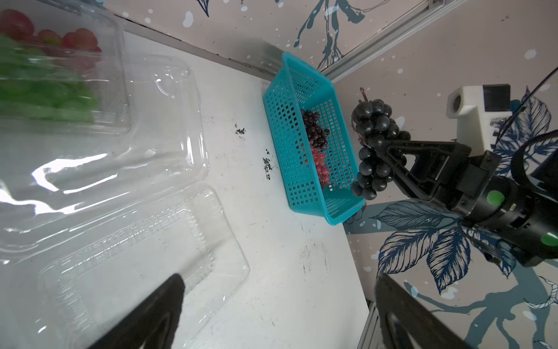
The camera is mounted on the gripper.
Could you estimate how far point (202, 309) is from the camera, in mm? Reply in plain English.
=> Point (202, 309) lies at roughly 262 millimetres from the camera.
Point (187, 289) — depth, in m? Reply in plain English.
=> Point (187, 289) appears at a camera distance of 0.25 metres.
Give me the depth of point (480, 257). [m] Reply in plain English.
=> The z-distance from the camera to point (480, 257) is 0.47 metres.
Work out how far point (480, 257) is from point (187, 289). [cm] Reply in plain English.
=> The distance from point (480, 257) to point (187, 289) is 64 centimetres.
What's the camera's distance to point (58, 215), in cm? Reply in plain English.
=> From the viewpoint of this photo, point (58, 215) is 19 centimetres away.
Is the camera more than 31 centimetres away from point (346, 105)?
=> yes
